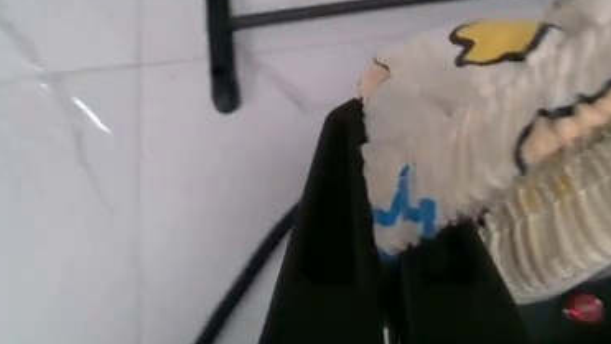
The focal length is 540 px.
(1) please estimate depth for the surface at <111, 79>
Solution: 767 mm
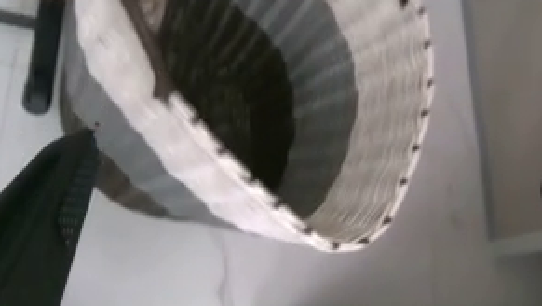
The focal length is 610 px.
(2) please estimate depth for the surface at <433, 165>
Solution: 1239 mm
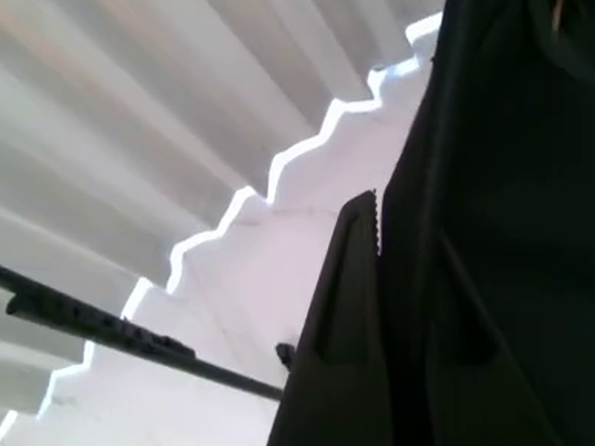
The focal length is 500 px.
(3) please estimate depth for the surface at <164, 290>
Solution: 1439 mm
